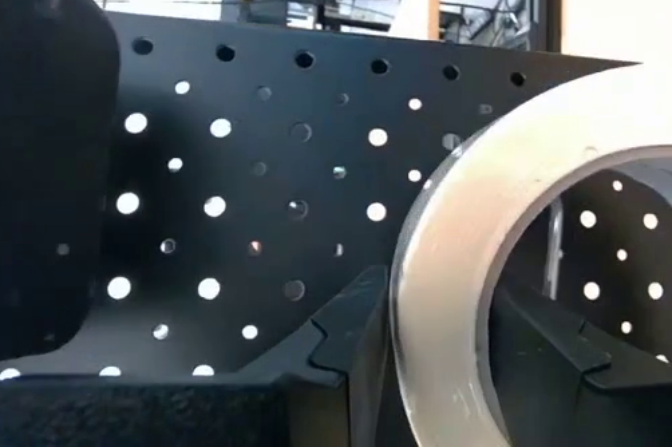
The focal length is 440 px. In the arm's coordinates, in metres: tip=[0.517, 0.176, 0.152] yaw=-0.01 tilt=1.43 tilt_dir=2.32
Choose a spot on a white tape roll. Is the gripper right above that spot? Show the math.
White tape roll: pixel (597, 233)
Spot straight below the gripper: (441, 285)
Gap right in the image ≈ -0.015 m, after correcting for the viewing angle (in raw pixels, the point is right of the landing spot)
Gap up in the image ≈ 0.025 m
Image right, in the arm's axes = (cos(yaw), sin(yaw)) = (cos(-0.01), sin(-0.01)) = (1.000, -0.010)
Image up, in the arm's axes = (-sin(yaw), cos(yaw)) = (0.010, 1.000)
Move = gap right · image right + gap up · image up = -0.015 · (1.000, -0.010) + 0.025 · (0.010, 1.000) = (-0.015, 0.025) m
New position = tip + move = (0.517, 0.176) + (-0.015, 0.025) = (0.502, 0.201) m
Distance to move = √((-0.015)² + 0.025²) = 0.029 m
Lined up (within 0.02 m)? 0.029 ≥ 0.02, so no
